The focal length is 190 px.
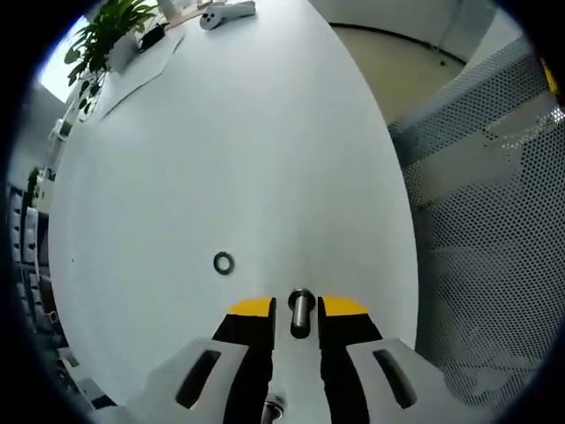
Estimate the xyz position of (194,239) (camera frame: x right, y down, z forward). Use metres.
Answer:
(-0.088, 0.023, 0.149)

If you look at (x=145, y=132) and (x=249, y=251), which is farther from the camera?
(x=145, y=132)

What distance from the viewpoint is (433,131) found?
0.13m

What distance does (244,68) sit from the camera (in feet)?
0.60

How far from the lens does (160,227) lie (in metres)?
0.15

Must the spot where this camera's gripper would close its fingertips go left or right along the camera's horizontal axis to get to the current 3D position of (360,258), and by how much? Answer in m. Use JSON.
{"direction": "right", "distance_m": 0.056}

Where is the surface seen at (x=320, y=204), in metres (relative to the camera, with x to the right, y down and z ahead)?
(0.022, -0.008, 0.146)

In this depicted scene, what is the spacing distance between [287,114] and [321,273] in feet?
0.48

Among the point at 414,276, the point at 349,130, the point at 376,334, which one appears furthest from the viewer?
the point at 349,130

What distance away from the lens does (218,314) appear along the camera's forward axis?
0.14 metres

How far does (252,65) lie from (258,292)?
0.856 feet

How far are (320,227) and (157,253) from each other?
0.530 feet

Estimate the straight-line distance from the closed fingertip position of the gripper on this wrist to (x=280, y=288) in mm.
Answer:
17

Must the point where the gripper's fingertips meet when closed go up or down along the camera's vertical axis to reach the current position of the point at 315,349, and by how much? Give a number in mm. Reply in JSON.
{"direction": "down", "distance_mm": 63}

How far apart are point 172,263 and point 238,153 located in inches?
4.83

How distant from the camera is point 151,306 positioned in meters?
0.14

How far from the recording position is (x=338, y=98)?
162 mm

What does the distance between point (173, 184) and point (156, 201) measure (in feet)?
0.10

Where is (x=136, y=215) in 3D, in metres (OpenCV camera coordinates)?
(-0.182, 0.002, 0.160)

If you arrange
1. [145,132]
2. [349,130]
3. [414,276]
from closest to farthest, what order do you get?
[414,276] < [349,130] < [145,132]

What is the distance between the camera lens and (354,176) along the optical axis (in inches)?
5.82

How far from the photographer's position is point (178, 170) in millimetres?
163

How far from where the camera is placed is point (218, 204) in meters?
0.15

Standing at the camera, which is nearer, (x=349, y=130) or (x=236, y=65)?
(x=349, y=130)

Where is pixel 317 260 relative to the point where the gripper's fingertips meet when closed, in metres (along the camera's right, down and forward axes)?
(0.021, -0.015, 0.015)

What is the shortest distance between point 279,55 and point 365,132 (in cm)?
16.5

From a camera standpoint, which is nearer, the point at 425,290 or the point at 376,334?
the point at 376,334
